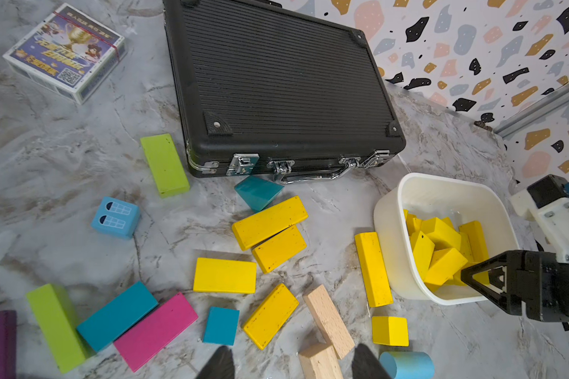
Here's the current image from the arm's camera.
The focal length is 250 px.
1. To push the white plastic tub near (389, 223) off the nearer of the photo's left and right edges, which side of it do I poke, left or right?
left
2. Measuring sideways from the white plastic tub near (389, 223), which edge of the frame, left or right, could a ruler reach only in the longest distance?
left
